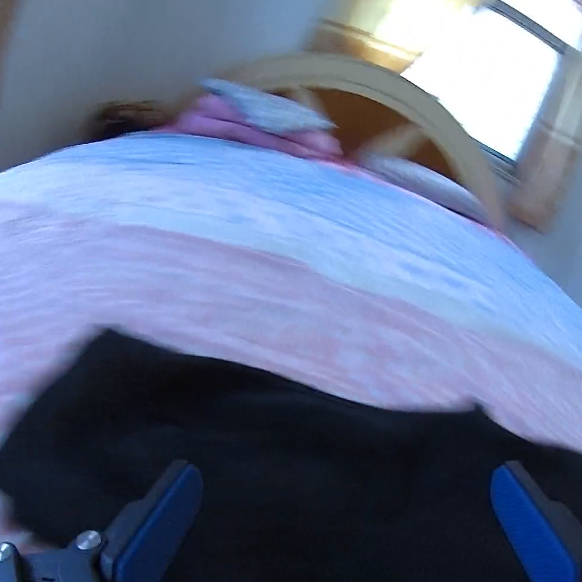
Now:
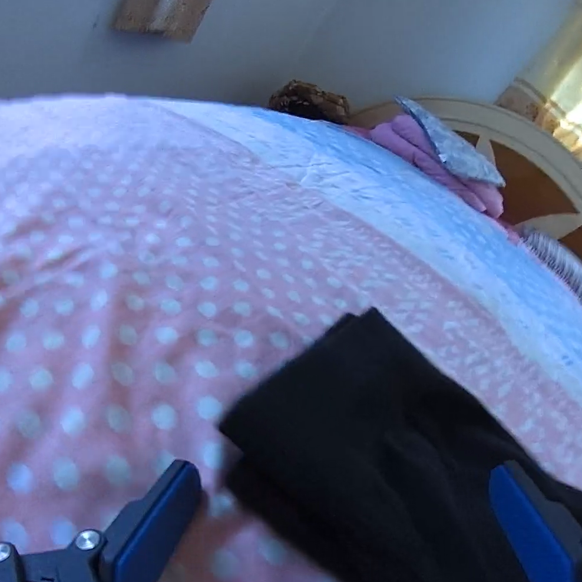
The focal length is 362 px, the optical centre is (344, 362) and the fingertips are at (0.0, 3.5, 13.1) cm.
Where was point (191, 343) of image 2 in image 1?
out of view
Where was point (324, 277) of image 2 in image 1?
[102, 306]
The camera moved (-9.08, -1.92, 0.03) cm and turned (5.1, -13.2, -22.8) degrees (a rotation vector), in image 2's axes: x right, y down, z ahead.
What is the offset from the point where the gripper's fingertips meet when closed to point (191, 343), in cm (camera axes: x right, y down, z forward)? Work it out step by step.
In image 1: out of view, so can't triangulate
Depth by eye ≈ 15.1 cm
Right of the camera ≈ -6.8 cm
Down from the camera ≈ -0.9 cm
From the fingertips = (right, down, depth) - fingertips = (-6.8, -0.9, 15.1) - (0.0, 3.5, 13.1) = (-6.8, -4.4, 2.0) cm
Between the fingers? no
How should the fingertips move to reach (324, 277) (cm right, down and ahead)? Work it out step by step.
In image 1: (102, 306)
Lens distortion: too large to triangulate
Depth by eye ≈ 25.7 cm
Right of the camera = (x - centre x) × depth / focal length = (324 - 344) × 25.7 / 362 = -1.4 cm
Down from the camera = (y - centre y) × depth / focal length = (277 - 362) × 25.7 / 362 = -6.0 cm
From the fingertips = (right, down, depth) - fingertips = (-1.4, -6.0, 25.7) - (0.0, 3.5, 13.1) = (-1.4, -9.5, 12.6) cm
Between the fingers? no
